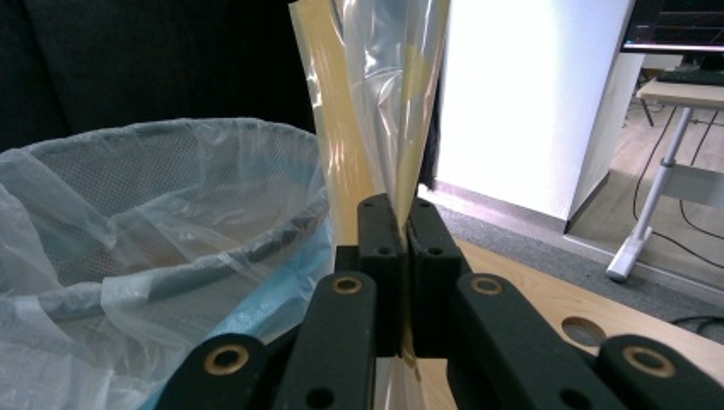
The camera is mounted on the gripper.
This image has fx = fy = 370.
Relative to the camera, point <188, 115> sits at a depth of 1.2 m.
The depth at point <697, 308> is 1.3 m.
As far as I can tell, point <499, 33> is 1.6 m from the camera.
From the lens, point <473, 23> is about 1.6 m away.
Relative to the camera, point <607, 176> sits at a depth of 2.2 m.
